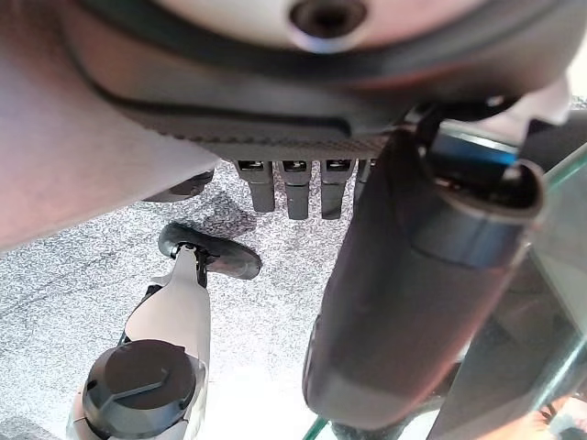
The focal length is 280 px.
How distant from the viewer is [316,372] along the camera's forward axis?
8.0 centimetres

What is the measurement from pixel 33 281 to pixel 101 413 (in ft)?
1.86

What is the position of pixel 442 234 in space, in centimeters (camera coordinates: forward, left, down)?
(4.5, -2.2, 0.1)

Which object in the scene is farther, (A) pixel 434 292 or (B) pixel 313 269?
(B) pixel 313 269

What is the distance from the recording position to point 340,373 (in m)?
0.07

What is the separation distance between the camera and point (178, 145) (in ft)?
0.23

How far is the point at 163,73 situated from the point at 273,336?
0.70 m

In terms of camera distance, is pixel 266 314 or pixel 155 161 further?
pixel 266 314

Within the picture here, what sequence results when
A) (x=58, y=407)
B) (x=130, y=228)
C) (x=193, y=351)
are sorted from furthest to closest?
1. (x=58, y=407)
2. (x=130, y=228)
3. (x=193, y=351)

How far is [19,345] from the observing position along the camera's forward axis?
647 millimetres

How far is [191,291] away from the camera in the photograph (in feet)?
1.30

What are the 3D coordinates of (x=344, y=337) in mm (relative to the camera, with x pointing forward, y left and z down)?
(67, -9, 26)

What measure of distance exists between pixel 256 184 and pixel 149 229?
50.6 centimetres

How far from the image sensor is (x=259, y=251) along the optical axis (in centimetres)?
59.1

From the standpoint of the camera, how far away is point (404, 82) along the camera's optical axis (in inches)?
2.07

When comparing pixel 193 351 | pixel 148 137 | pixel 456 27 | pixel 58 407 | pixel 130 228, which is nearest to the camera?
pixel 456 27

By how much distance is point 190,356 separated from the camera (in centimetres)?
27.6

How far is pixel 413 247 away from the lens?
0.05 m

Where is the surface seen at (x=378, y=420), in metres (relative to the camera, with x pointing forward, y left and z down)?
(0.082, -0.021, 0.056)

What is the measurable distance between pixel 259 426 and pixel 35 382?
596 millimetres

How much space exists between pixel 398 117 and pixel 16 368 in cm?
103.3

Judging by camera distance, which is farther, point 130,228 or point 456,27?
point 130,228

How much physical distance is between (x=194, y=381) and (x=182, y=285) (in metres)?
0.18
